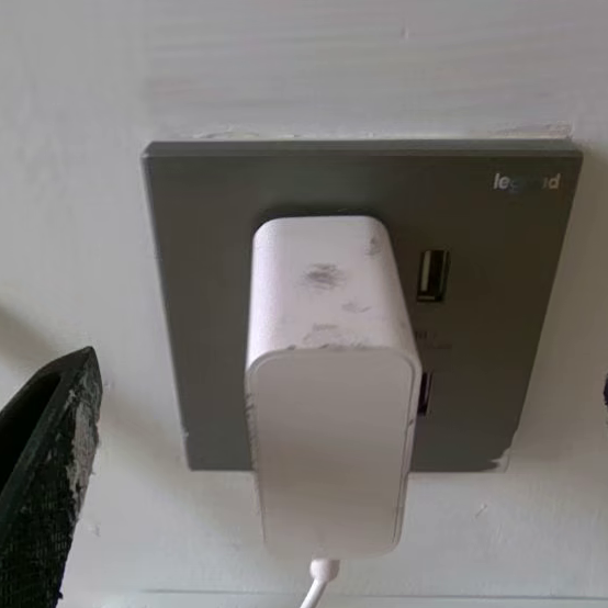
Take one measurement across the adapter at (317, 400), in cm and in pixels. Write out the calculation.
Physical size ≈ 3.0 cm
Edges: (246, 400), (419, 400)
Apparent size = 419 − 246 = 173 px
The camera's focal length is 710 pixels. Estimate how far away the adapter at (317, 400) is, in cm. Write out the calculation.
Depth = focal length × physical size ÷ apparent size = 710 × 3.0 ÷ 173 = 12.3 cm
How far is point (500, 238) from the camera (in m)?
0.15
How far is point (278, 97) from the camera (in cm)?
14.2
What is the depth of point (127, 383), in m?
0.19
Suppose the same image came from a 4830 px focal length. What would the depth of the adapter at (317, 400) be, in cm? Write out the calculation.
Depth = focal length × physical size ÷ apparent size = 4830 × 3.0 ÷ 173 = 83.8 cm
